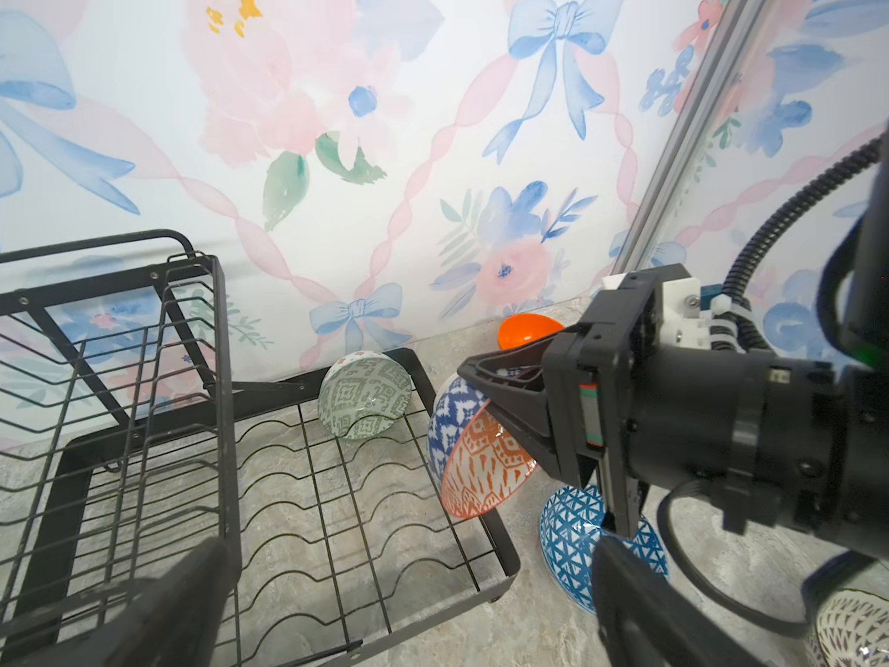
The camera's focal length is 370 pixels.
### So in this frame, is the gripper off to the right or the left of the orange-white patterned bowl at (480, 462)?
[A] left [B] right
[A] left

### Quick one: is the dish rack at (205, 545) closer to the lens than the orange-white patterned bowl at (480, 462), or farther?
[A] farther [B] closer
[B] closer

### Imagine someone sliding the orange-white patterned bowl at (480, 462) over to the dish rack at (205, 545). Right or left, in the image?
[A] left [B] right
[A] left

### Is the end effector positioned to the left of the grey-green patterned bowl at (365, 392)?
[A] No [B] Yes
[A] No

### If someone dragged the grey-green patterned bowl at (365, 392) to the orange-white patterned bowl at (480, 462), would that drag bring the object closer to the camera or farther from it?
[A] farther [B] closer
[B] closer

